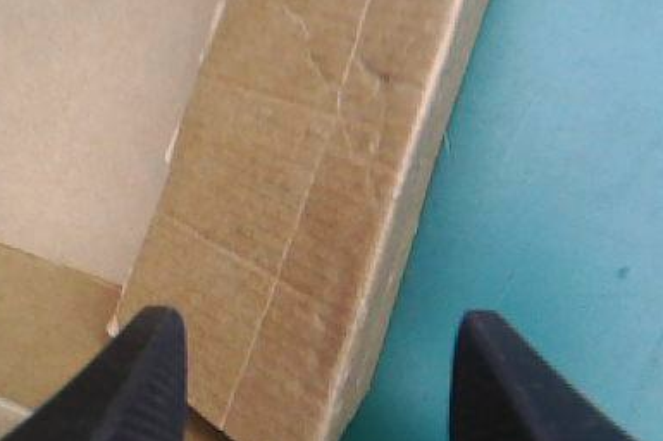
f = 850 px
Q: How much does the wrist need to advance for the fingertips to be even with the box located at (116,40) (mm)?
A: Around 224 millimeters.
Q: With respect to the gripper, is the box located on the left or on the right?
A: Left.
